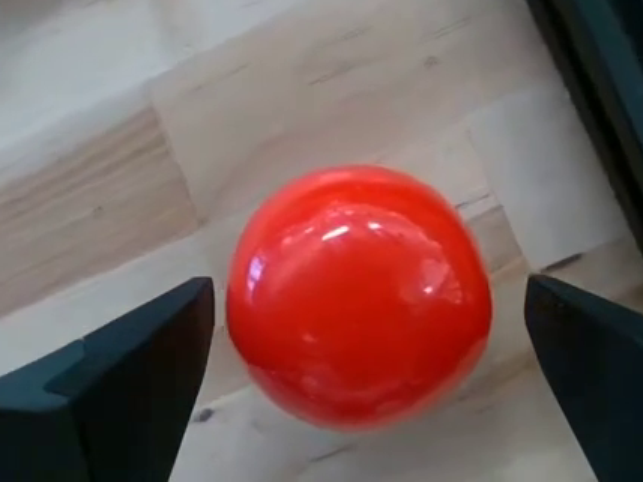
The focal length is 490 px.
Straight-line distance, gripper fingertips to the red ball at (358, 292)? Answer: roughly 2.0 cm
